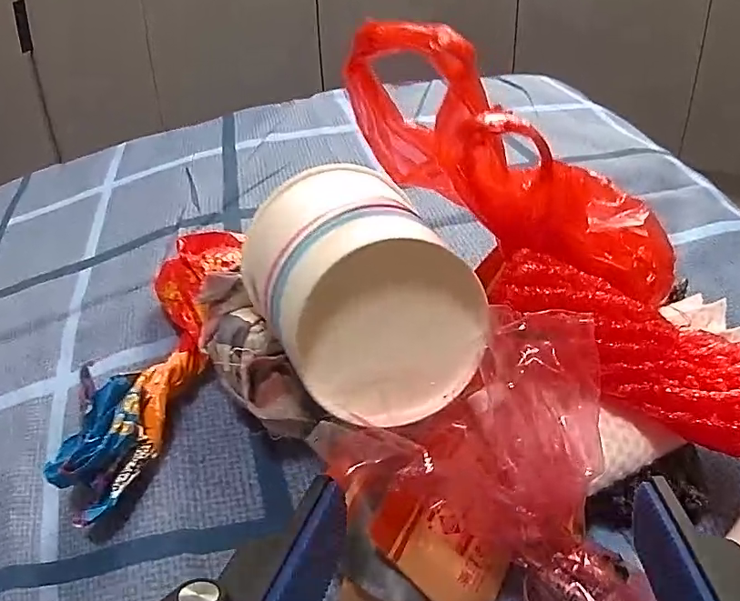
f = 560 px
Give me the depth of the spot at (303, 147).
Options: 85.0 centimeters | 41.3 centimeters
41.3 centimeters
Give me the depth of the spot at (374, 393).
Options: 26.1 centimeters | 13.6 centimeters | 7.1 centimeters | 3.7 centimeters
13.6 centimeters
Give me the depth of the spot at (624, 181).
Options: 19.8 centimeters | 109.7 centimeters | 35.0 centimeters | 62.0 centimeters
35.0 centimeters
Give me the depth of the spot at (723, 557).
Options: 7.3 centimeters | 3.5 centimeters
7.3 centimeters
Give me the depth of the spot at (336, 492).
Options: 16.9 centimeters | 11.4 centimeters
11.4 centimeters
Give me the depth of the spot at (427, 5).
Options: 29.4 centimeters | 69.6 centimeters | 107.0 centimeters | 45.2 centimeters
107.0 centimeters
